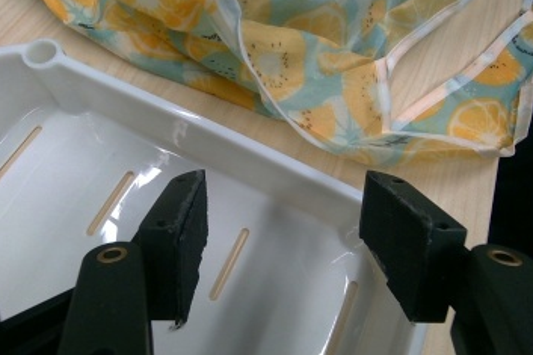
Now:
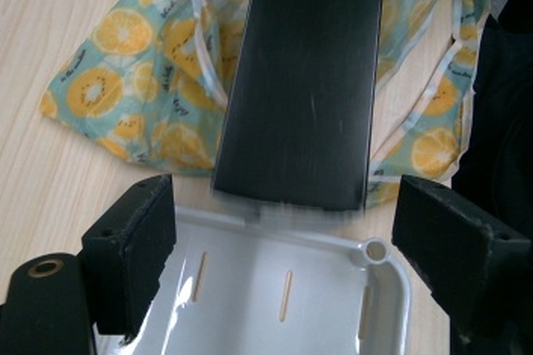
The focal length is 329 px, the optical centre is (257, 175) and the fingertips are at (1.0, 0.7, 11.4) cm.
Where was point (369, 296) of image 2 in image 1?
[354, 296]
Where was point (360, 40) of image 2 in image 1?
out of view
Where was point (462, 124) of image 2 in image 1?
[518, 113]
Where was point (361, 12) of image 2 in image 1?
out of view
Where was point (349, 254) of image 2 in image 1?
[340, 229]
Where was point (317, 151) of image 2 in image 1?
out of view
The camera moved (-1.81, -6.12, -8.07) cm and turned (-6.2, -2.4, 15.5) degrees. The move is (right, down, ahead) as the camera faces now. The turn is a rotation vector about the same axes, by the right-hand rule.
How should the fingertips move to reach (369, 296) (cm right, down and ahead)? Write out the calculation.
Same point in image 1: (354, 296)
Lens distortion: small
Corrected for the turn = (354, 296) rotated by (6.2, 2.4, -15.5) degrees = (390, 228)
Disparity in y = 228 - 296 = -68 px
Pixels from centre = 228 - 175 = 53 px
Depth = (focal length * move down - pixels from centre * move ahead) / disparity = (329 * (-6.12) - 53 * (-8.07)) / (-68) = (-2013.48 - (-427.71)) / (-68) = -1585.77 / (-68) = 23.3 cm
Right of the camera = (x - centre x) * depth / focal length = (369 - 257) * 23.3 / 329 = 7.9 cm
Down from the camera = (y - centre y) * depth / focal length = (296 - 175) * 23.3 / 329 = 8.6 cm
Offset = (right, down, depth) - fingertips = (7.9, 8.6, 23.3) - (1.0, 0.7, 11.4) = (6.9, 7.9, 11.9) cm
Would closing now pinch that exact spot? no
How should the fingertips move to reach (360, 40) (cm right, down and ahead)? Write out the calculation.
Same point in image 1: out of view, so can't triangulate
Estimated depth ~ 14.6 cm
Right of the camera = (x - centre x) * depth / focal length = (360 - 257) * 14.6 / 329 = 4.6 cm
Down from the camera = (y - centre y) * depth / focal length = (40 - 175) * 14.6 / 329 = -6.0 cm
Offset = (right, down, depth) - fingertips = (4.6, -6.0, 14.6) - (1.0, 0.7, 11.4) = (3.6, -6.7, 3.2) cm
Would closing now pinch that exact spot? no
